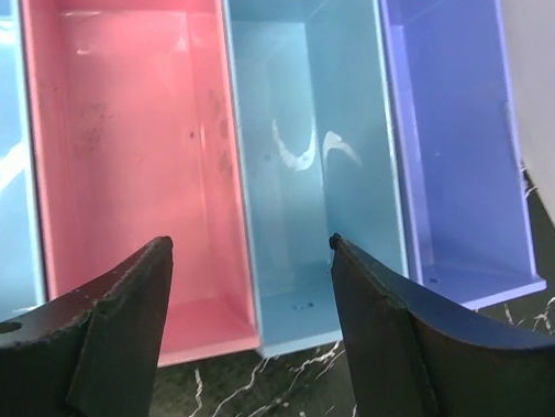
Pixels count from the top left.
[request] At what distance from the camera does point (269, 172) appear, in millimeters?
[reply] 250mm.
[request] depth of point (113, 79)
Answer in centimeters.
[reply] 22.0cm.
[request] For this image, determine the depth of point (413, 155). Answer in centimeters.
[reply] 28.3cm.
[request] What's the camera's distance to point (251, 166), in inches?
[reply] 9.7in.
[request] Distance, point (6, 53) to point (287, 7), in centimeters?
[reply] 14.9cm.
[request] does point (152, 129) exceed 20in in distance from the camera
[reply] Nope.
